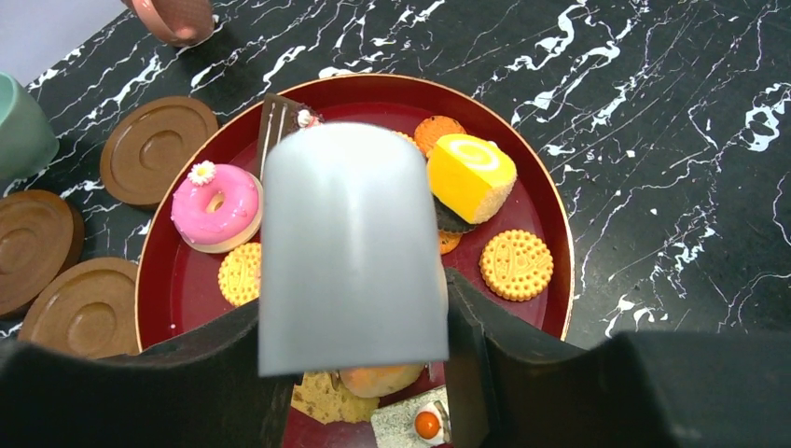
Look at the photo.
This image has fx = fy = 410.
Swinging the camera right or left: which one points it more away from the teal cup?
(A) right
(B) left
A
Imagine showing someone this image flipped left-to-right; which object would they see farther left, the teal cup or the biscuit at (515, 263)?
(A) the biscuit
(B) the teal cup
A
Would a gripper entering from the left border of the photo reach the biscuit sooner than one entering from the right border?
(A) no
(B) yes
A
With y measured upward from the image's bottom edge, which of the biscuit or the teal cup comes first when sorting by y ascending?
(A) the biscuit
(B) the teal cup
A
